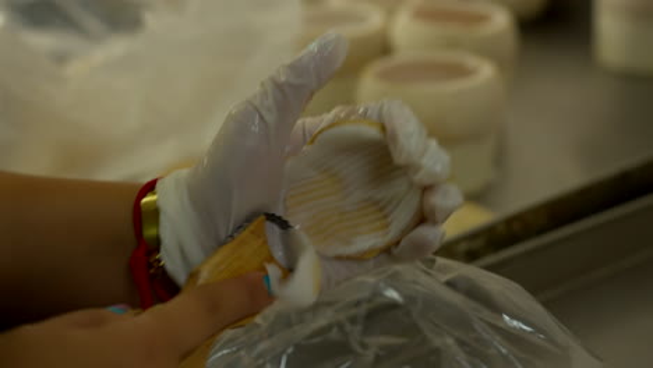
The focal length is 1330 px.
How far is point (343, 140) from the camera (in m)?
0.680
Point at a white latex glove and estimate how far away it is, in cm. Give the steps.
Location: (240, 163)
Opposite edges: (165, 266), (335, 35)
Apparent size = √((335 - 165)² + (266 - 35)²) = 287 px
Physical size ≈ 14.5 cm
Depth = focal length · physical size / apparent size = 1330 · 14.5 / 287 = 67.2 cm
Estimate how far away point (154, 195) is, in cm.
69.8
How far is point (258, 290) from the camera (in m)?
0.644
